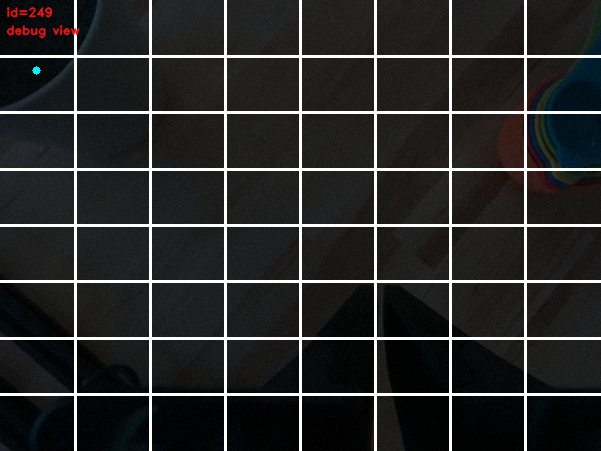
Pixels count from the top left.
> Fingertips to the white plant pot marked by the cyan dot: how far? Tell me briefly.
Distance is 22 cm.
